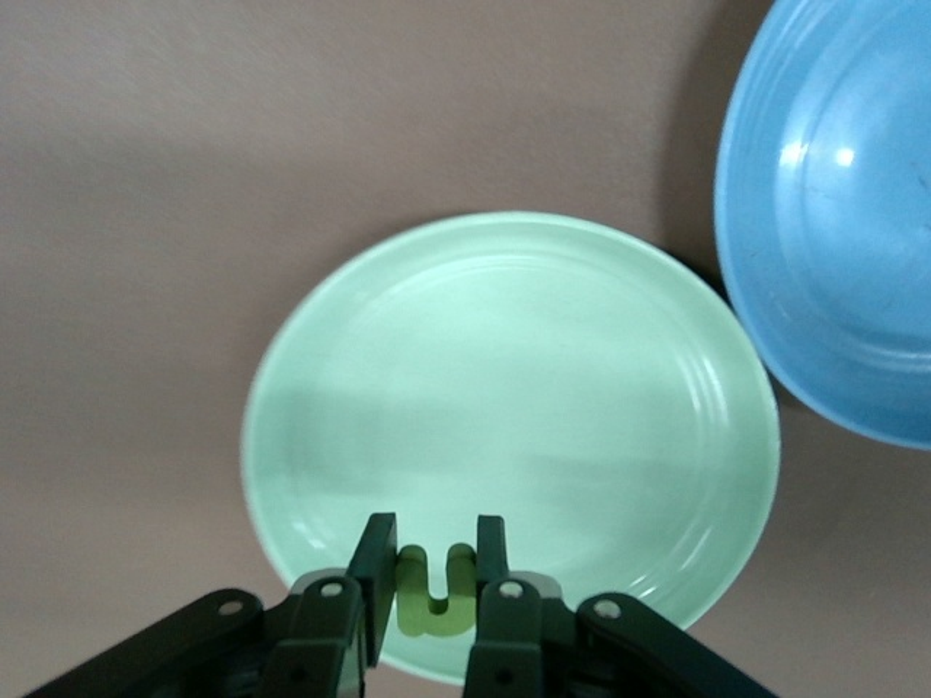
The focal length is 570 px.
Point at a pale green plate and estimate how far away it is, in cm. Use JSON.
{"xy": [531, 370], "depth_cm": 22.1}
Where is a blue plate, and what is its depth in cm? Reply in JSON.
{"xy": [822, 188], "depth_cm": 19.8}
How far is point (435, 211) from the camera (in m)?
0.208
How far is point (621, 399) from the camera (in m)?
0.224
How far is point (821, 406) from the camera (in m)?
0.198
